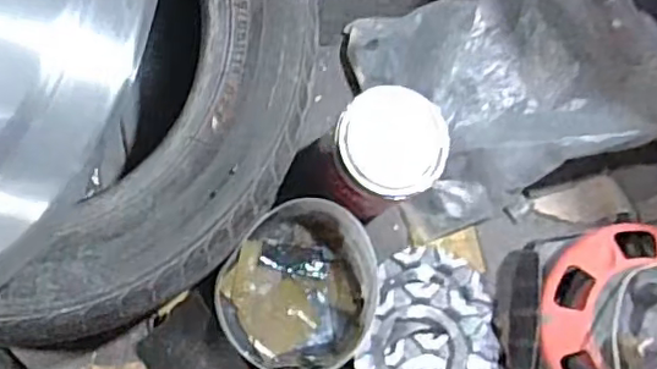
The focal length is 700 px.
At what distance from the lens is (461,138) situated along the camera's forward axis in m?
0.748

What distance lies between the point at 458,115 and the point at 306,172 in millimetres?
167

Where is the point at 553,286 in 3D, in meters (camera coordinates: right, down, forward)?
(0.218, 0.103, 0.723)

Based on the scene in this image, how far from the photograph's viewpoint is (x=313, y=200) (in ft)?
2.230

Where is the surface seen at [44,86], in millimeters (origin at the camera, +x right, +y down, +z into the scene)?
(-237, -82, 563)

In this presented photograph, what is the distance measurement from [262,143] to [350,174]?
0.356 ft

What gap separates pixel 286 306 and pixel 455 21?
0.342 metres

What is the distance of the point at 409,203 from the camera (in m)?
0.769

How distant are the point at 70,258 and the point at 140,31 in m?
0.208

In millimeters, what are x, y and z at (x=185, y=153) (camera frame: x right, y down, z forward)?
(-122, -26, 582)

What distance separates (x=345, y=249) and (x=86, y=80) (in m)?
0.302

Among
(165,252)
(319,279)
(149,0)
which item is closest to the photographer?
(165,252)

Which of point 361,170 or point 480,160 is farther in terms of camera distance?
point 480,160

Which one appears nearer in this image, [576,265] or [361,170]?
[361,170]

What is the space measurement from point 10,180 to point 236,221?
0.181 metres

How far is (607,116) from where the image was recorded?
28.29 inches

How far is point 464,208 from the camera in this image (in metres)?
0.764

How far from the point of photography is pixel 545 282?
729 mm

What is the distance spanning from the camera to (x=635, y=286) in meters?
0.709

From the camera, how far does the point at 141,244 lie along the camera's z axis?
0.545 metres

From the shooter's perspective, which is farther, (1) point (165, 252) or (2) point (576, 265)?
(2) point (576, 265)

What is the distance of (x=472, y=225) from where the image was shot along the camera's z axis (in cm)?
77.4

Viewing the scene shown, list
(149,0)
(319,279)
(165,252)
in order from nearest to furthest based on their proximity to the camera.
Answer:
(165,252)
(149,0)
(319,279)
